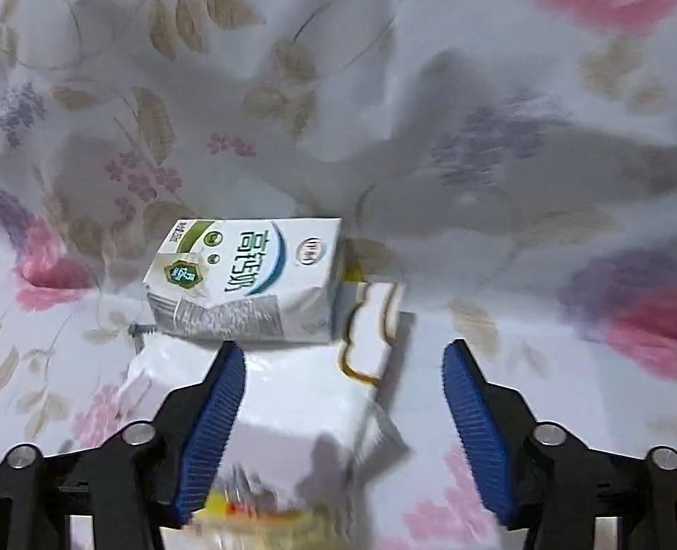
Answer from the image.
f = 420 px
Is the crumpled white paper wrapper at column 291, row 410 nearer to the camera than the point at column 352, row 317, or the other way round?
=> From the camera's viewpoint, the closer of the point at column 352, row 317 and the crumpled white paper wrapper at column 291, row 410 is the crumpled white paper wrapper at column 291, row 410.
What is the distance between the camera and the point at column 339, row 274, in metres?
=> Measured from the camera, the point at column 339, row 274 is 0.241 m away.
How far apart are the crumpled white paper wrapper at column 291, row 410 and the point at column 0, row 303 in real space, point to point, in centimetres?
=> The real-world distance between the crumpled white paper wrapper at column 291, row 410 and the point at column 0, row 303 is approximately 31.7 cm.
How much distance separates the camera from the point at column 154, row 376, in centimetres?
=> Looking through the camera, the point at column 154, row 376 is about 19.3 cm away.
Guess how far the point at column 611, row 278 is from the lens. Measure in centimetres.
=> The distance between the lens and the point at column 611, row 278 is 21.8 cm.
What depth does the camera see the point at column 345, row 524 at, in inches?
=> The point at column 345, row 524 is at a depth of 6.7 in.
